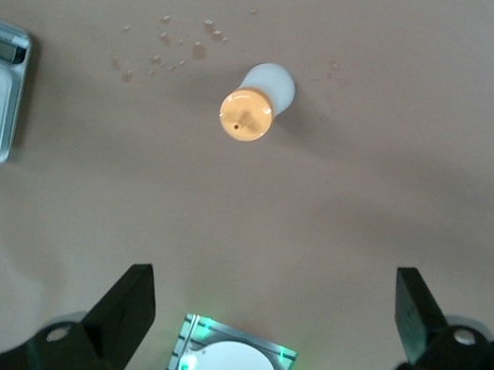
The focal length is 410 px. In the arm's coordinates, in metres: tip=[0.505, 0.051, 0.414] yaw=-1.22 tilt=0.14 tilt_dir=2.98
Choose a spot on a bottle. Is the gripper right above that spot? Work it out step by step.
Bottle: at (252, 106)
Going straight down, the gripper lands at: (315, 96)
Error right in the picture ≈ -0.056 m
Error up in the picture ≈ 0.019 m, ignoring height (the point only appears below the landing spot because of the viewpoint)
Picture right, in the arm's axes = (cos(yaw), sin(yaw)) = (cos(-1.22), sin(-1.22)) = (0.344, -0.939)
Picture up, in the arm's axes = (-sin(yaw), cos(yaw)) = (0.939, 0.344)
Move = error right × picture right + error up × picture up = -0.056 × (0.344, -0.939) + 0.019 × (0.939, 0.344) = (-0.001, 0.059) m
Target = tip + move = (0.505, 0.051) + (-0.001, 0.059) = (0.504, 0.110) m
Length of the move = √((-0.001)² + 0.059²) = 0.059 m
Lined up (within 0.02 m)? 0.059 ≥ 0.02, so no
